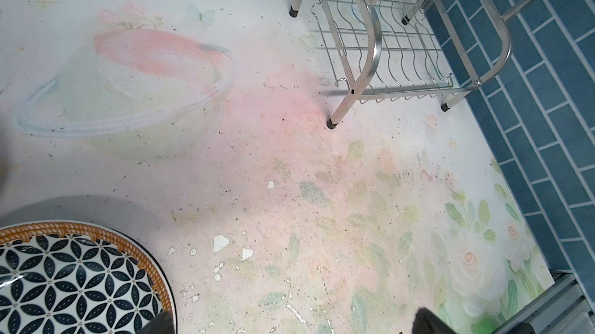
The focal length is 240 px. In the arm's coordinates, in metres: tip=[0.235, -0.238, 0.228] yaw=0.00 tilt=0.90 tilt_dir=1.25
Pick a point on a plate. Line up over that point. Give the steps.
Plate: pixel (60, 287)
Going straight down, the gripper lands at: (224, 289)
Offset right in the picture ~ -0.150 m
Offset up in the picture ~ 0.004 m
Picture right, in the arm's axes = (cos(yaw), sin(yaw)) = (cos(0.00), sin(0.00)) = (1.000, 0.000)
Picture up, in the arm's axes = (-sin(yaw), cos(yaw)) = (0.000, 1.000)
Move = offset right * picture right + offset up * picture up = -0.150 * (1.000, 0.000) + 0.004 * (0.000, 1.000) = (-0.150, 0.004) m
New position = tip + move = (0.235, -0.238) + (-0.150, 0.004) = (0.085, -0.234) m
Distance to move = sqrt((-0.150)**2 + 0.004**2) = 0.150 m
Lined up already (within 0.02 m)? 0.150 >= 0.02, so no
